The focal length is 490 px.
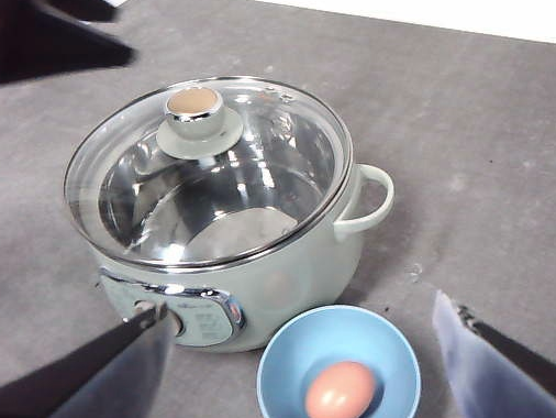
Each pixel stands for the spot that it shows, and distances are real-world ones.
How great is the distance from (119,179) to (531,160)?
443 mm

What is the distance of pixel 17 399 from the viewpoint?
0.08m

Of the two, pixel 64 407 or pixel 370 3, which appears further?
pixel 370 3

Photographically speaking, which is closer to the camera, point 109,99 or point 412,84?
point 412,84

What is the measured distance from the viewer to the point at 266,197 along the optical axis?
1.727 feet

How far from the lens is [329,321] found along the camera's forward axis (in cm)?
40.6

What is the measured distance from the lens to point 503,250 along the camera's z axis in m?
0.48

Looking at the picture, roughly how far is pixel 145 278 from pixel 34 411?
28.9 centimetres

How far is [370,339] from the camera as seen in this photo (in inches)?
15.88

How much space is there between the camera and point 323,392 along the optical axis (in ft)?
1.23

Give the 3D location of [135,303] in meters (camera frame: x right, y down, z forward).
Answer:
(-0.107, 0.071, 0.379)

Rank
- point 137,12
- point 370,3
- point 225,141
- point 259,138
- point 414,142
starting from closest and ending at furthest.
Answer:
point 225,141
point 259,138
point 414,142
point 370,3
point 137,12

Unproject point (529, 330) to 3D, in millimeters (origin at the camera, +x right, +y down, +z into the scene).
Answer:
(217, 105, 416)

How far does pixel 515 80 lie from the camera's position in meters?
0.66

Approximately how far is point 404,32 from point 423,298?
1.636 feet

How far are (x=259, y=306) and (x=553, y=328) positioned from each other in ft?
0.84

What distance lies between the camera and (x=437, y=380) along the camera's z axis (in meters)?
0.40

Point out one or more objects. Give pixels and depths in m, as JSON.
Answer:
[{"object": "lid", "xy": [278, 167], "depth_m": 0.502}, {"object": "blue bowl", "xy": [278, 380], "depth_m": 0.392}, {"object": "egg", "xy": [340, 394], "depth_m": 0.370}, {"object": "pot", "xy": [310, 266], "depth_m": 0.381}]
